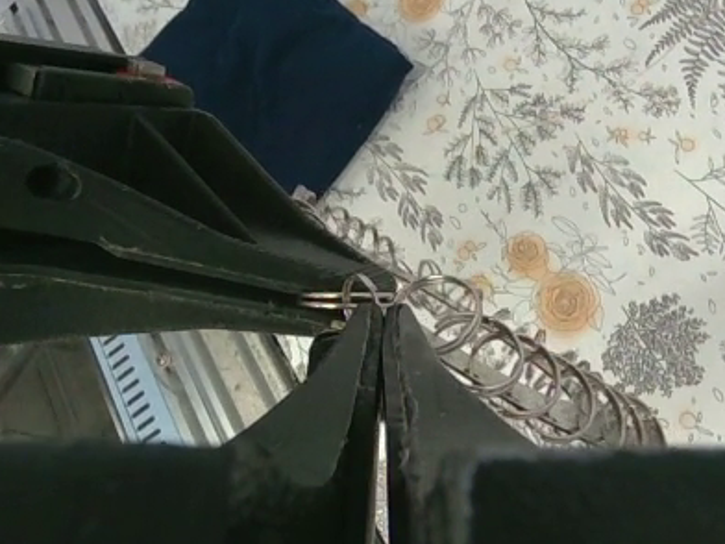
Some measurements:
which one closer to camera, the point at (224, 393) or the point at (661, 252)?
point at (661, 252)
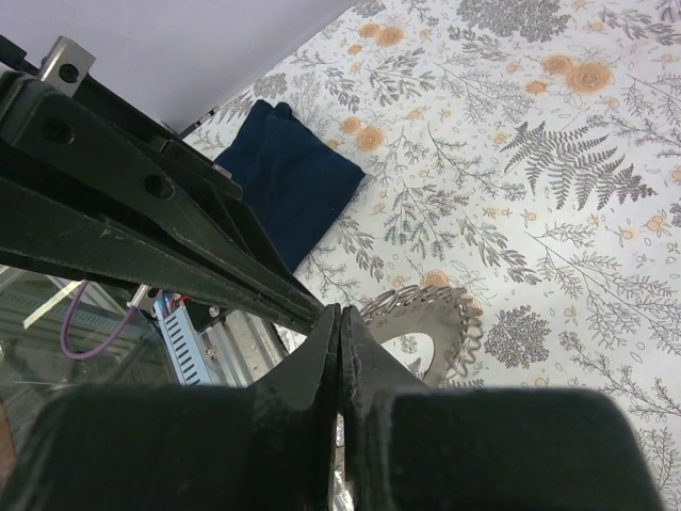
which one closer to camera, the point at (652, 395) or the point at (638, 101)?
point at (652, 395)
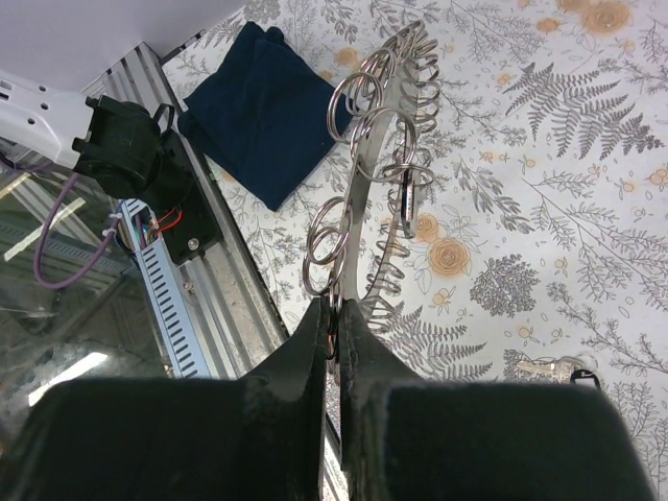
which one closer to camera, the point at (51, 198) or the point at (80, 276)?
point at (80, 276)
